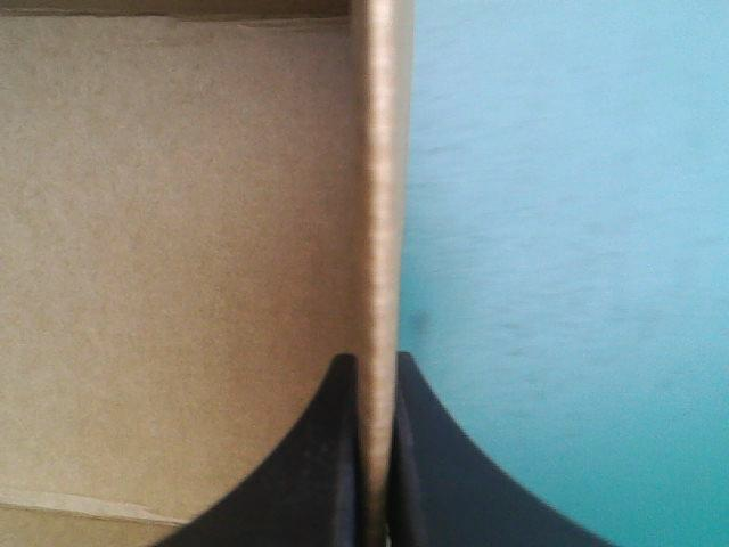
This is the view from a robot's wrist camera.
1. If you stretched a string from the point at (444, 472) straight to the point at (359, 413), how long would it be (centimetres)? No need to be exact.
about 2 cm
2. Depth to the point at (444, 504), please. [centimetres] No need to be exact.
about 7 cm
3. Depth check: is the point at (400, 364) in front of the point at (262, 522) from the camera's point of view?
no
